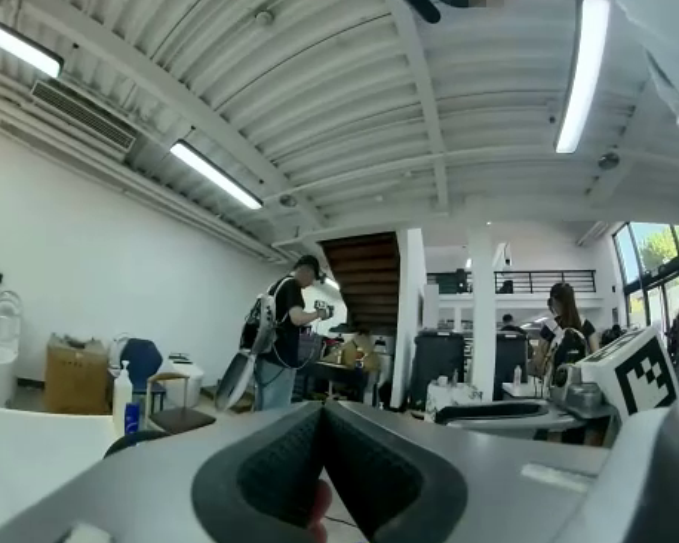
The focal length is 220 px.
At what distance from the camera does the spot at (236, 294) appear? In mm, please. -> 3744 millimeters
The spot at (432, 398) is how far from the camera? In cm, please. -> 160.5 centimeters
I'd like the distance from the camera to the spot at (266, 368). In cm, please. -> 133.1 centimeters
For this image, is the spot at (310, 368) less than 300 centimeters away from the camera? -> Yep
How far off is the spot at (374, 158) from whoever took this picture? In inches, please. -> 85.1 inches
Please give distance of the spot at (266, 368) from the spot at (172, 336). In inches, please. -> 91.4 inches
